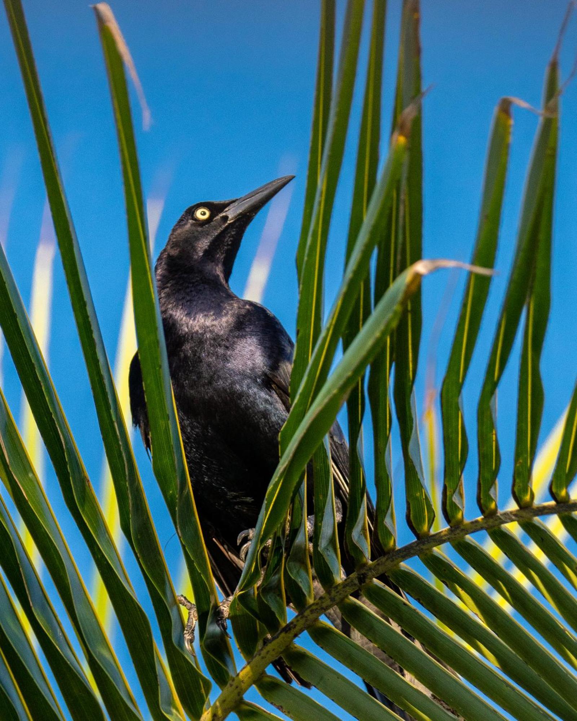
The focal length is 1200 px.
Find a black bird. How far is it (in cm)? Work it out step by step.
Pixel: (228, 383)
Edges: (198, 205), (280, 668)
Span in pixels = √((280 − 198)² + (668 − 205)²) = 470 px
True span ≈ 24.0 cm
Depth = focal length × true span / span in pixels = 1200 × 24.0 / 470 = 61.3 cm
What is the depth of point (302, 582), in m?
0.376
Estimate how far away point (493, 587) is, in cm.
37.7
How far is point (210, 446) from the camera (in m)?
0.606
